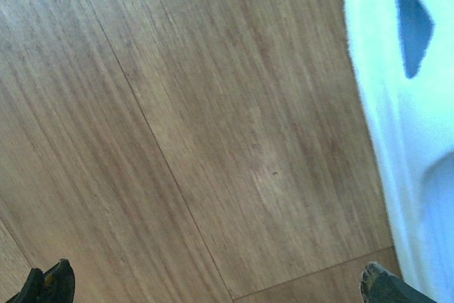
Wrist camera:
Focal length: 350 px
Prompt: How far is the white slipper @ column 405, row 26 displaced sideways from the gripper fingers?
A: left 6.7 cm
B: right 6.7 cm
Response: B

Prompt: Compute the distance along the gripper's forward axis from the finger tips to the white slipper @ column 405, row 26.
A: 11.7 cm
B: 5.5 cm
Response: B

